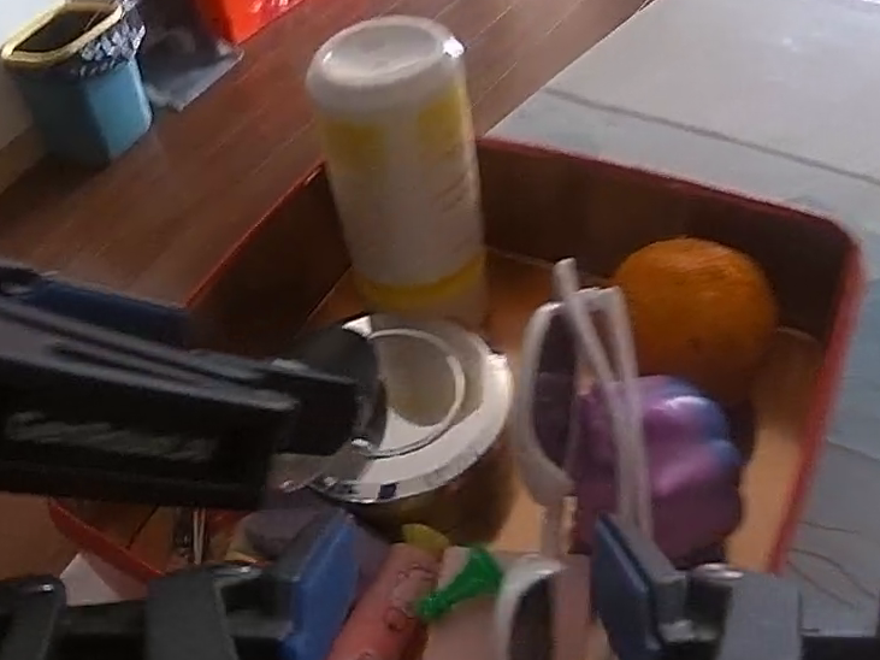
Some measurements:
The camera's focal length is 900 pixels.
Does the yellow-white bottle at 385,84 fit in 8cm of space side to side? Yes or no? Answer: Yes.
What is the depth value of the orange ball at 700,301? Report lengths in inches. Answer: The distance between the lens and the orange ball at 700,301 is 9.8in.
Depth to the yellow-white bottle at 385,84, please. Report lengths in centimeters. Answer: The camera is separated from the yellow-white bottle at 385,84 by 24.3cm.
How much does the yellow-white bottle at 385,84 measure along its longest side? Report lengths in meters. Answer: Tip to tip, the yellow-white bottle at 385,84 measures about 0.097m.
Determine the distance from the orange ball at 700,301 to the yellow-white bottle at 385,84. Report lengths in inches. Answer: From the orange ball at 700,301 to the yellow-white bottle at 385,84 it is 4.2in.
